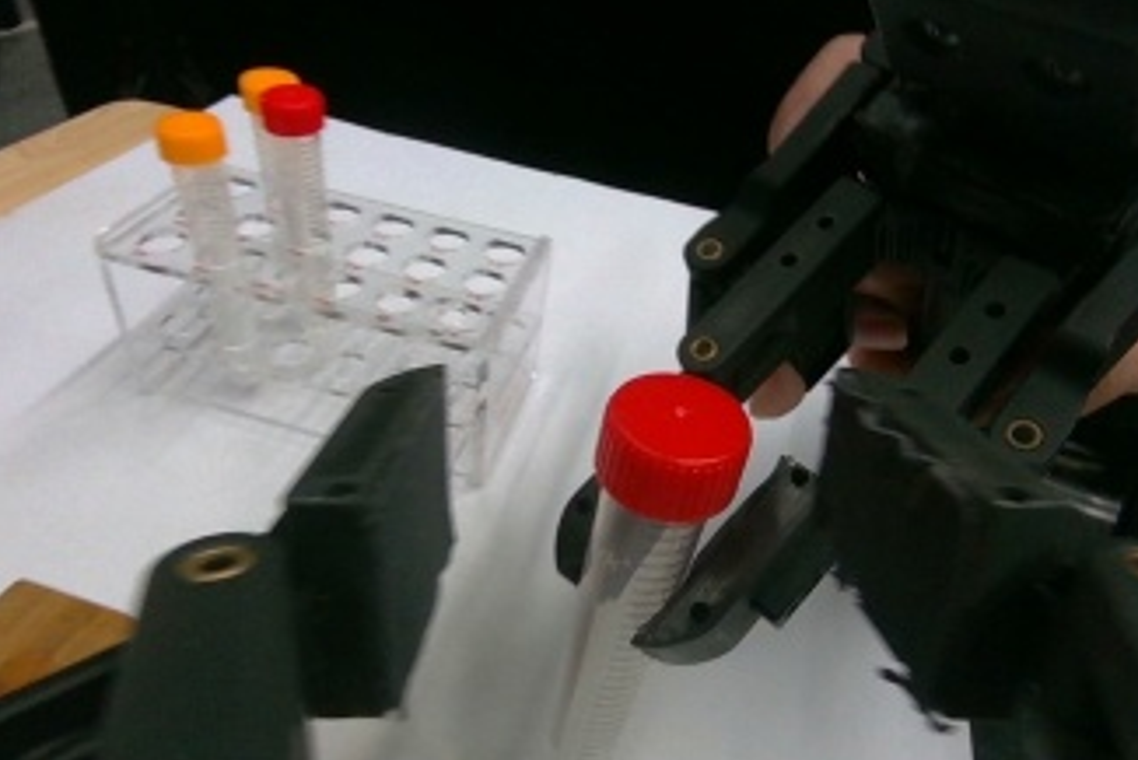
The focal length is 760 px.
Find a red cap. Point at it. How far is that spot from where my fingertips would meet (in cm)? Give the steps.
Where the fingertips would meet: at (632, 450), depth ~ 11.4 cm
Red cap: at (677, 429), depth ~ 10.9 cm
Forward = object depth - fingertip depth = 10.9 - 11.4 = -0.5 cm
Right of the fingertips ~ 0.6 cm
Down from the fingertips ~ -0.3 cm
Straight-line distance = sqrt(forward**2 + right**2 + down**2) = sqrt((-0.5)**2 + 0.6**2 + (-0.3)**2) = 0.8 cm
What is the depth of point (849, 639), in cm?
27.1
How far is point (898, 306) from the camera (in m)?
0.177
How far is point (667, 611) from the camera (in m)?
0.126
